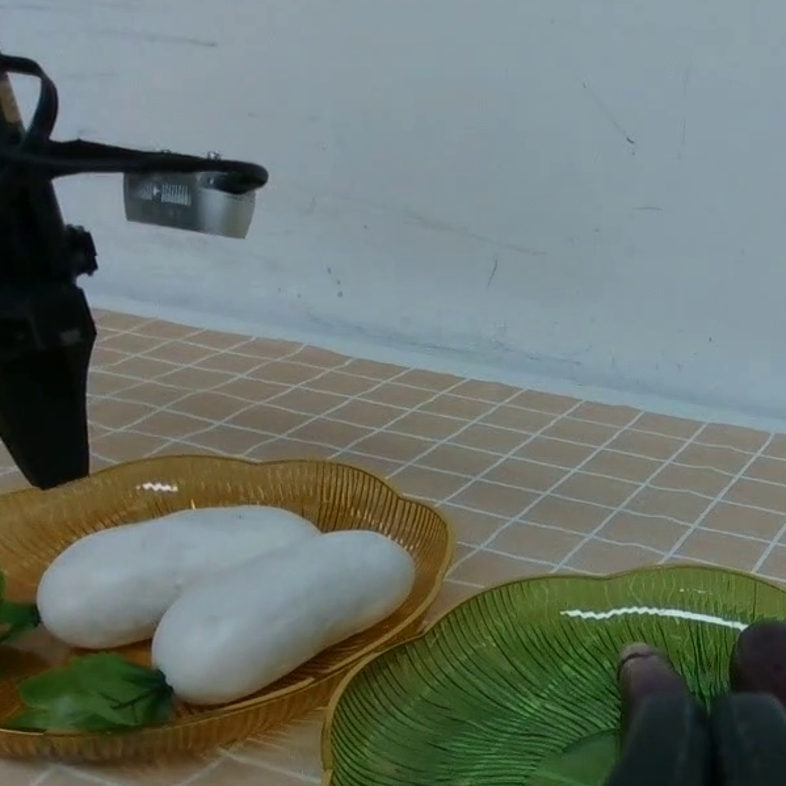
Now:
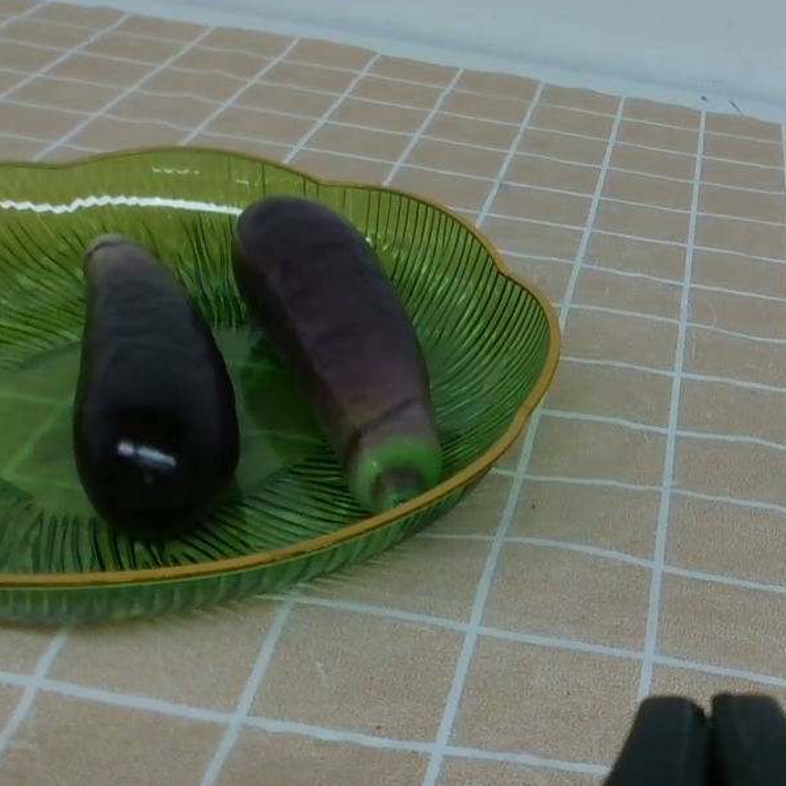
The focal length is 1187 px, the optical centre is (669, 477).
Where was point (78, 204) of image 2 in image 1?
[613, 612]
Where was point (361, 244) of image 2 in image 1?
out of view
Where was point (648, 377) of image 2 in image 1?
out of view
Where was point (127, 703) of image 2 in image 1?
out of view
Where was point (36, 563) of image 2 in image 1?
out of view
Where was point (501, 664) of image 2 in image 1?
out of view
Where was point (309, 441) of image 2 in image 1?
out of view
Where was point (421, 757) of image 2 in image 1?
out of view
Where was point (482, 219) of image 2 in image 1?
out of view
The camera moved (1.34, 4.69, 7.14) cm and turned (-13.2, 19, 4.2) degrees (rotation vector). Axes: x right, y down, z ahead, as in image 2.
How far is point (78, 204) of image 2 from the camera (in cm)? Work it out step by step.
Match in image 1: (613, 612)
Lens distortion: small
Without the rotation = (613, 612) rotated by (13.2, -19, -4.2) degrees = (196, 354)
Parallax in y = 354 − 204 = 150 px
Pixels from centre = 354 − 477 = -123 px
Depth = (focal length × move down − pixels from centre × move ahead) / parallax = (1187 × 4.69 − (-123) × 7.14) / 150 = (5567.03 − (-878.22)) / 150 = 6445.25 / 150 = 43.0 cm
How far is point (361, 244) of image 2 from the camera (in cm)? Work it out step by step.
Match in image 1: out of view, so can't triangulate
Depth by eye ≈ 41.0 cm
